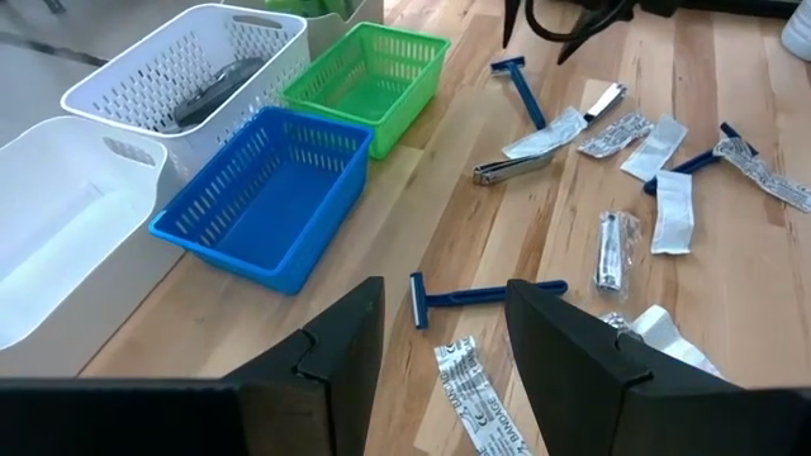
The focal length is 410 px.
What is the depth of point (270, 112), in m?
0.362
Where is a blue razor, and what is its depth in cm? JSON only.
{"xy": [483, 295], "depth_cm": 30.1}
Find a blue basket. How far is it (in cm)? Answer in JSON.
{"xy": [255, 215], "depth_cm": 36.1}
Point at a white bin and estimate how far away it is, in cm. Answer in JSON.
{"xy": [89, 176], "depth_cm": 36.9}
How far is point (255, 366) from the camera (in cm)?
6.2
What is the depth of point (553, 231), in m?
0.338
